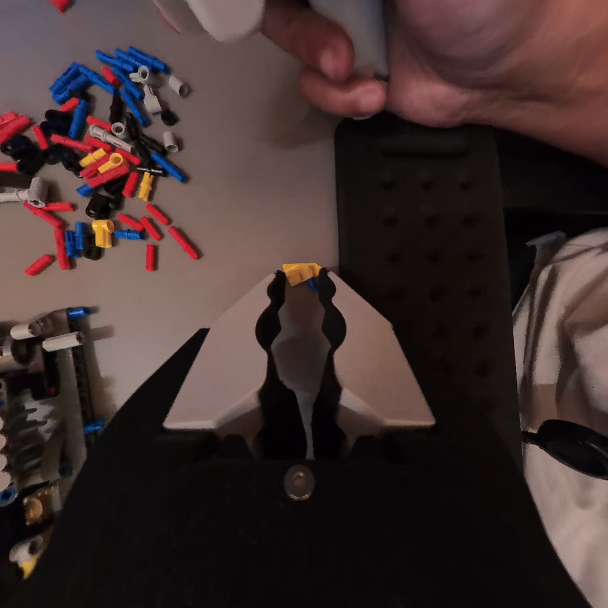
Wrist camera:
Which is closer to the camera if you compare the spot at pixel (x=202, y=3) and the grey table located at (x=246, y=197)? The spot at pixel (x=202, y=3)
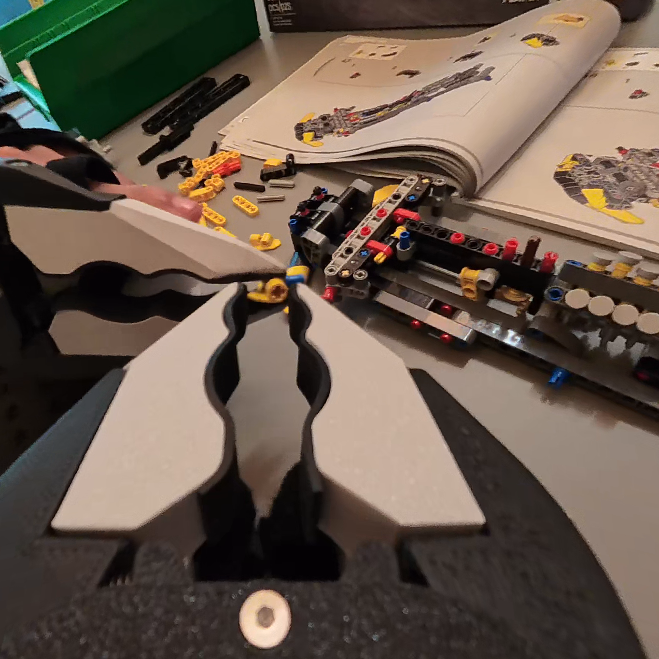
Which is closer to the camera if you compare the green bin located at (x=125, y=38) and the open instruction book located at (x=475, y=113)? The open instruction book
